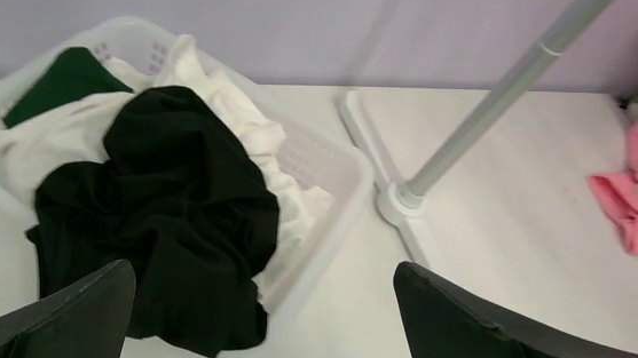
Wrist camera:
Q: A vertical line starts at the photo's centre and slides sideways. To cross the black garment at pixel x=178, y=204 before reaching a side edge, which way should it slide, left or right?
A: Left
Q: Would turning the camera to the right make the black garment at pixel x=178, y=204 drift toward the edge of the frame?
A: Yes
